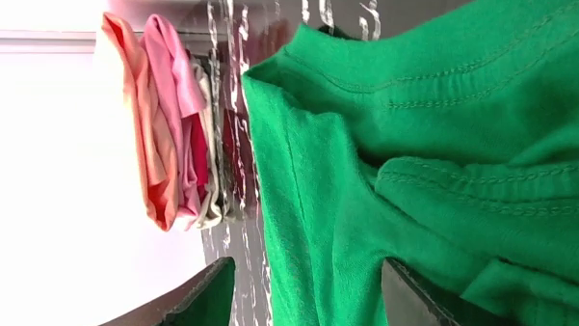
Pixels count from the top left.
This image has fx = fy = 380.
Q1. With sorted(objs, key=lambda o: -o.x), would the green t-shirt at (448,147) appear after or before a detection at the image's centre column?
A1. Before.

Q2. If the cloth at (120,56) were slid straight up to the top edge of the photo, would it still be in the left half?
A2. Yes.

